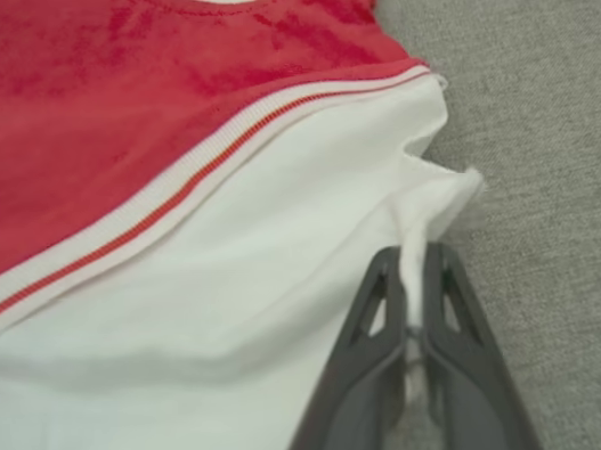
How far does the camera sit from the spot at pixel (58, 391)? No need to be exact.
13 centimetres
How far is the spot at pixel (156, 243) from me, looking through this camera? No need to be exact.
15 centimetres
How far back from the lens is the spot at pixel (110, 289)? No need to be exact.
14 centimetres
Tell which is farther away: the spot at pixel (100, 161) or the spot at pixel (270, 213).
the spot at pixel (100, 161)
What is the depth value of the spot at pixel (91, 165)? No need to be exact.
17 centimetres
distance camera the spot at pixel (543, 358)
No need to be exact.
12 centimetres
Estimate, in the real 3D scene, the distance from the spot at pixel (270, 213) to the spot at pixel (543, 358). No need to be exact.
7 centimetres
